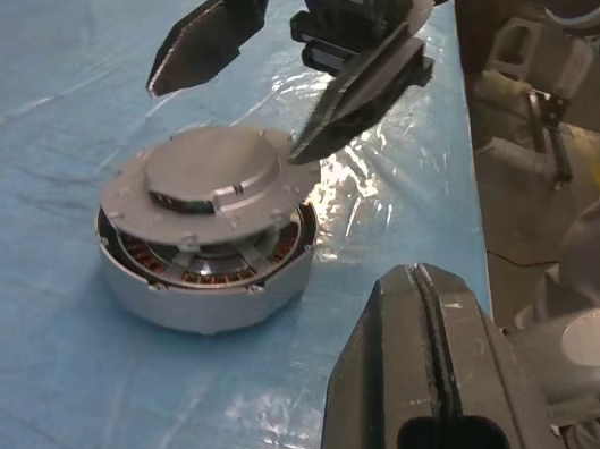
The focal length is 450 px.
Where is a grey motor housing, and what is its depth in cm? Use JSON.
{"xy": [208, 227], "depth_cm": 17.0}
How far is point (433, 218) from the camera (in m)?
0.282
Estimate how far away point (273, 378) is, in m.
0.182
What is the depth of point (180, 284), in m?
0.173
